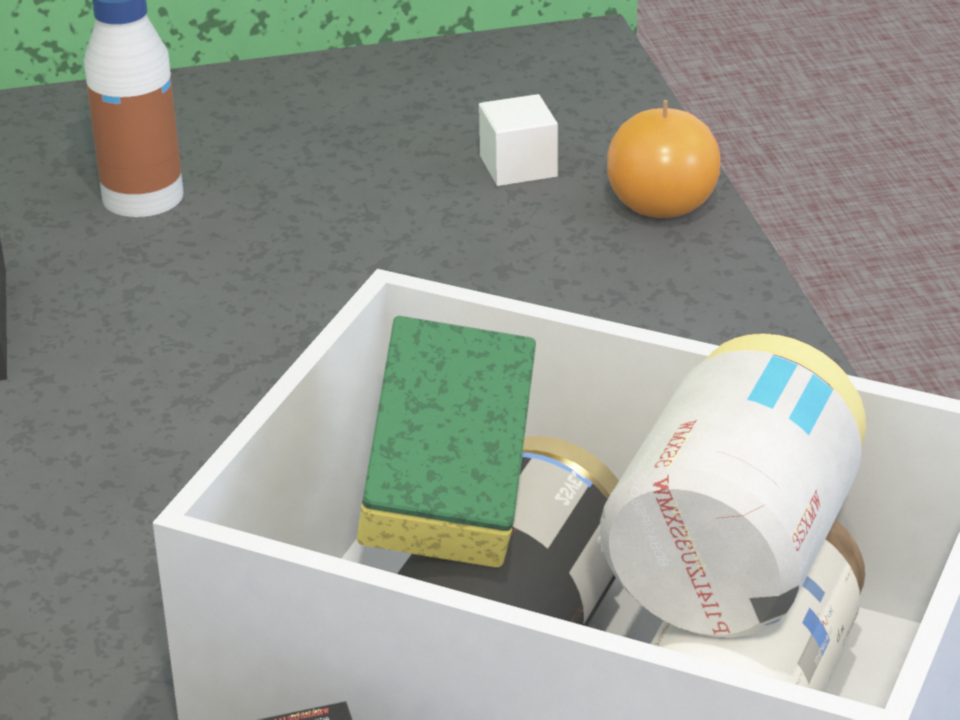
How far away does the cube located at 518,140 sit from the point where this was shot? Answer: 131.1 centimetres
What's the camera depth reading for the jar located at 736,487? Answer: 84.1 centimetres
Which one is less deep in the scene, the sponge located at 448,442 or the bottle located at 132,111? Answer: the sponge
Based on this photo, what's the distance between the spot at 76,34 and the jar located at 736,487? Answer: 73.2 centimetres
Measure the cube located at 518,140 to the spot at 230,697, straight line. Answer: 49.1 centimetres
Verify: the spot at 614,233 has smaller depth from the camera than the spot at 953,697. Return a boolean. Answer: false
